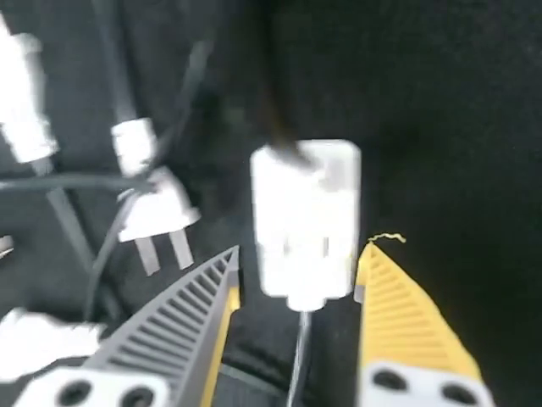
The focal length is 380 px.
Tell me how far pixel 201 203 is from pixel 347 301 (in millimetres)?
64

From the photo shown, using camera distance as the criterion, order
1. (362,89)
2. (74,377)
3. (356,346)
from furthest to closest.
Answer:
(356,346) → (362,89) → (74,377)

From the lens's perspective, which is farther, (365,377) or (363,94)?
(363,94)

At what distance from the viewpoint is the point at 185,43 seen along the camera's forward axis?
0.418ft

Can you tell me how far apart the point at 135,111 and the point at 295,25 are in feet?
0.20

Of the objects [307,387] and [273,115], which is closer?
[273,115]

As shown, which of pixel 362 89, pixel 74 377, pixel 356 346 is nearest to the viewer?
pixel 74 377

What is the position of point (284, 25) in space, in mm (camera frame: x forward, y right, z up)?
(123, 7, 55)

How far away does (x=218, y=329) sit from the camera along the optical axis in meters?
0.10

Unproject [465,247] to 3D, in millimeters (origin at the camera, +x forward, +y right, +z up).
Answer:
(133, 70, -17)

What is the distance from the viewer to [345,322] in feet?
0.47

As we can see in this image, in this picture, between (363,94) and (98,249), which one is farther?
(98,249)

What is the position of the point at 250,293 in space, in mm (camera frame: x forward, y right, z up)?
(146, -4, -36)

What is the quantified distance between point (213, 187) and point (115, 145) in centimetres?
3.8

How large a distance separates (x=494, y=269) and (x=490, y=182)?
3.1cm

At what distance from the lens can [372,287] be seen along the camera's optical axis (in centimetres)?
10.8

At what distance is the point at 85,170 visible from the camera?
142mm

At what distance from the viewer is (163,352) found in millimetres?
83

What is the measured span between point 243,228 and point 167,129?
0.04 m

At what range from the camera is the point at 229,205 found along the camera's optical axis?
0.455 feet

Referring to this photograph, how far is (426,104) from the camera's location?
0.12 m

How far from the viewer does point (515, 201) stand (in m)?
0.13

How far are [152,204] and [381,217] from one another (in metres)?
0.08
